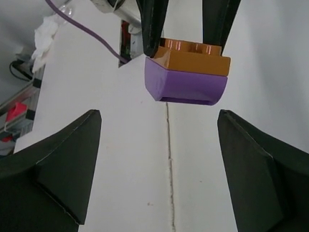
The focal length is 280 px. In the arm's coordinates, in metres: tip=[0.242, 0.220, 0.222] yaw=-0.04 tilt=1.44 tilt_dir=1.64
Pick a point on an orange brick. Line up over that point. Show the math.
Orange brick: at (190, 57)
Where the gripper would land: (301, 181)
Gap right in the picture ≈ 0.032 m (measured parallel to the ground, though from here the point appears left of the landing spot)
Gap up in the picture ≈ 0.016 m
Picture right, in the arm's axes = (cos(yaw), sin(yaw)) = (cos(-0.04), sin(-0.04)) = (0.999, -0.040)
Picture up, in the arm's axes = (-sin(yaw), cos(yaw)) = (0.040, 0.999)
Move = gap right * picture right + gap up * picture up = 0.032 * (0.999, -0.040) + 0.016 * (0.040, 0.999) = (0.033, 0.015) m
Target = tip + move = (0.242, 0.220) + (0.033, 0.015) = (0.275, 0.235) m
Length of the move = sqrt(0.033^2 + 0.015^2) = 0.036 m
Already lined up (within 0.02 m)? 0.036 >= 0.02, so no
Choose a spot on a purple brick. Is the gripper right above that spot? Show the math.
Purple brick: at (186, 85)
Where the gripper would land: (301, 181)
Gap right in the picture ≈ 0.024 m (measured parallel to the ground, though from here the point appears left of the landing spot)
Gap up in the picture ≈ 0.008 m
Picture right, in the arm's axes = (cos(yaw), sin(yaw)) = (cos(-0.04), sin(-0.04)) = (0.999, -0.040)
Picture up, in the arm's axes = (-sin(yaw), cos(yaw)) = (0.040, 0.999)
Move = gap right * picture right + gap up * picture up = 0.024 * (0.999, -0.040) + 0.008 * (0.040, 0.999) = (0.024, 0.007) m
Target = tip + move = (0.242, 0.220) + (0.024, 0.007) = (0.266, 0.227) m
Length of the move = sqrt(0.024^2 + 0.007^2) = 0.025 m
Lined up (within 0.02 m)? 0.025 >= 0.02, so no
